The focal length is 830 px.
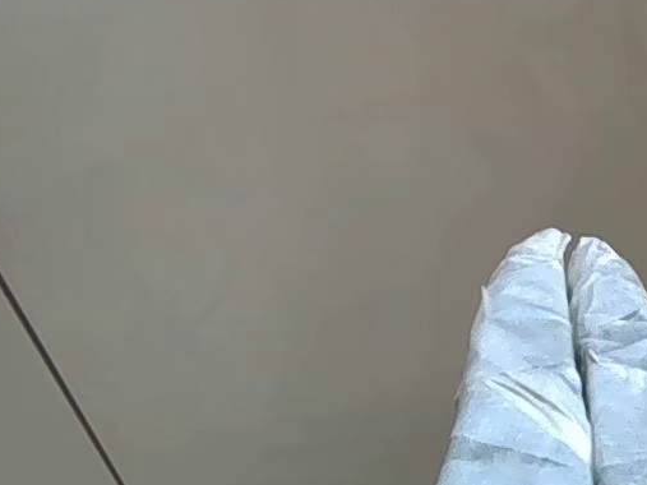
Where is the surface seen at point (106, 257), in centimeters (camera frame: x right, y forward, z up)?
(-14.1, 59.9, -1.1)

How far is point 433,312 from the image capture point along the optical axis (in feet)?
2.133

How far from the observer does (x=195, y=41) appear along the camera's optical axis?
0.504m

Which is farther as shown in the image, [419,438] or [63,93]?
[419,438]

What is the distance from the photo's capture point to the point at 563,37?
1.663 ft

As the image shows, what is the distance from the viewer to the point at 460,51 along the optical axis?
1.678 feet

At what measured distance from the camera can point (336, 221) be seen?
590 millimetres

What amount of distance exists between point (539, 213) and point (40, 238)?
0.336m

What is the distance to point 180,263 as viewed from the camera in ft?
1.988

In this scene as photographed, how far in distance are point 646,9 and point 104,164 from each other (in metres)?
0.348

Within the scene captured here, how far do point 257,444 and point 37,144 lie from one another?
1.065 feet

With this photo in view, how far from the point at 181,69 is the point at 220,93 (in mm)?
25

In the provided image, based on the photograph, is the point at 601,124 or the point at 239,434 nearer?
the point at 601,124

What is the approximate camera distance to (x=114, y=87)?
52.0 cm

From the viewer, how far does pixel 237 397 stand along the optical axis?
699mm

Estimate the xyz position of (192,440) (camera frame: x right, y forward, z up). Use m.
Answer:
(-0.108, 0.731, -0.169)

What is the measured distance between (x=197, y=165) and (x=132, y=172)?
39 mm

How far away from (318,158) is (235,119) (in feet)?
0.189

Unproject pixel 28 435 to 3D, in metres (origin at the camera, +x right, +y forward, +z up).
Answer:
(-0.229, 0.710, -0.156)

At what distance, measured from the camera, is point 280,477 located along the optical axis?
0.777 m
